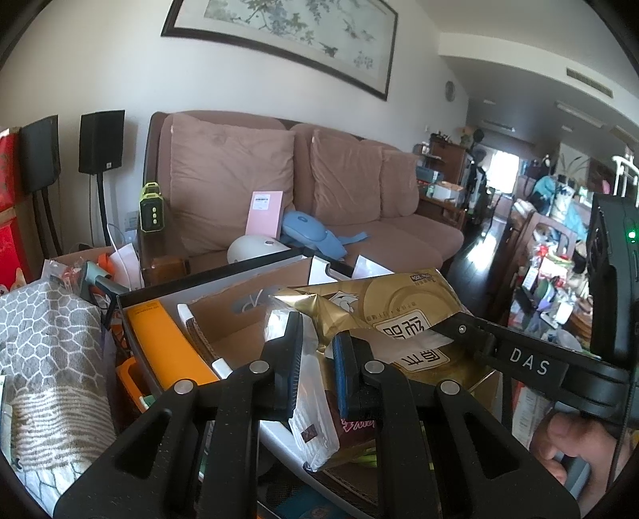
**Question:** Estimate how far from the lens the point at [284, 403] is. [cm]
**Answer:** 6.4 centimeters.

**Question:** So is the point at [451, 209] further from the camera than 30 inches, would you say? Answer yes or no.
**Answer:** Yes.

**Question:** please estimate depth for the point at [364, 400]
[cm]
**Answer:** 6.6 centimeters.

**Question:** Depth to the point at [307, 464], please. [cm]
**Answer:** 9.0 centimeters.

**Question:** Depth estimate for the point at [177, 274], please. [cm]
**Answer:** 39.2 centimeters.

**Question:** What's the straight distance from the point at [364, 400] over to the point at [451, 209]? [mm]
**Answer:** 2001 millimeters.

